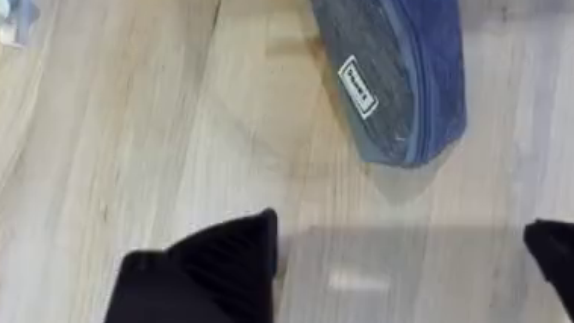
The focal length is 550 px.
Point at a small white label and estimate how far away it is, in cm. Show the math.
Pixel: (358, 85)
Endpoints: (343, 61), (370, 112)
Span in pixels = √((370 - 343)² + (112 - 61)²) = 58 px
Physical span ≈ 3.8 cm
Depth = focal length × physical span / span in pixels = 550 × 3.8 / 58 = 36.0 cm
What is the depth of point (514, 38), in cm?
38.5
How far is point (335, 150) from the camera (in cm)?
39.6
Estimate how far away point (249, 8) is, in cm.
42.4
